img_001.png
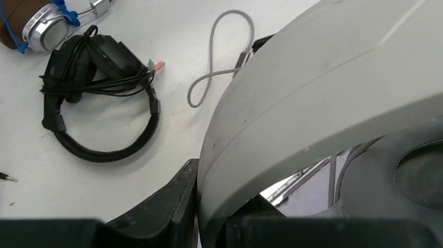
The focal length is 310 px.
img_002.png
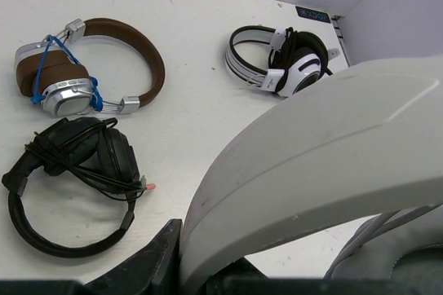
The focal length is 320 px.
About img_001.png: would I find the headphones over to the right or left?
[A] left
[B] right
A
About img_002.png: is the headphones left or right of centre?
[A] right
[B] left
B
